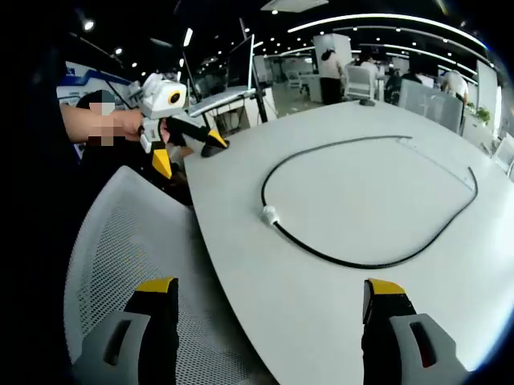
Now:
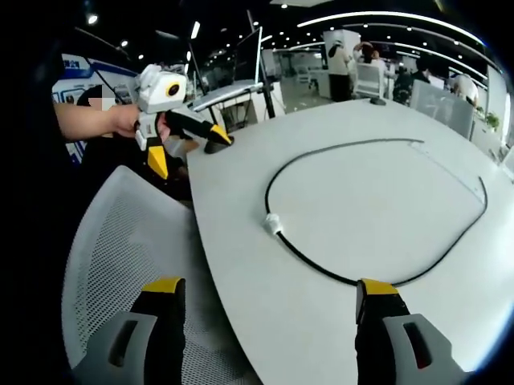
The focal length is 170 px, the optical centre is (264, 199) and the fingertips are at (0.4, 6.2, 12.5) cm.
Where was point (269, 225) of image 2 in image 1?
[266, 217]
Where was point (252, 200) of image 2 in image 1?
[249, 195]
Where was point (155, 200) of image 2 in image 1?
[157, 200]
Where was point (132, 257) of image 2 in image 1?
[136, 256]
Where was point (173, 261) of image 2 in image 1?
[176, 259]
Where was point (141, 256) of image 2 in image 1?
[145, 254]
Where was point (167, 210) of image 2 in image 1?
[169, 210]
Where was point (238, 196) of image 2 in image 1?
[235, 193]
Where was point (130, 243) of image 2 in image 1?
[134, 242]
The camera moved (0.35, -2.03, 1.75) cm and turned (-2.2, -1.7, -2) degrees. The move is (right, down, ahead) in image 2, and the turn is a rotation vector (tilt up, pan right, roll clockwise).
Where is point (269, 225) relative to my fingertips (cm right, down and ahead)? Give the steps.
Match in image 1: (266, 217)
Lens distortion: too large to triangulate
Depth ~ 24.1 cm
Right of the camera = (x - centre x) * depth / focal length = (269 - 264) * 24.1 / 170 = 0.7 cm
Down from the camera = (y - centre y) * depth / focal length = (225 - 199) * 24.1 / 170 = 3.7 cm
Offset = (right, down, depth) - fingertips = (0.7, 3.7, 24.1) - (0.4, 6.2, 12.5) = (0.3, -2.5, 11.6) cm
Is that point where the fingertips would close? no
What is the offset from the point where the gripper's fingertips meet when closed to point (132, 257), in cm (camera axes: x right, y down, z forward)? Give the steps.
Match in image 1: (136, 256)
Lens distortion: too large to triangulate
Depth ~ 17.2 cm
Right of the camera ~ -18.2 cm
Down from the camera ~ 8.1 cm
Offset = (right, down, depth) - fingertips = (-18.2, 8.1, 17.2) - (0.4, 6.2, 12.5) = (-18.6, 1.9, 4.7) cm
Is that point where the fingertips would close? no
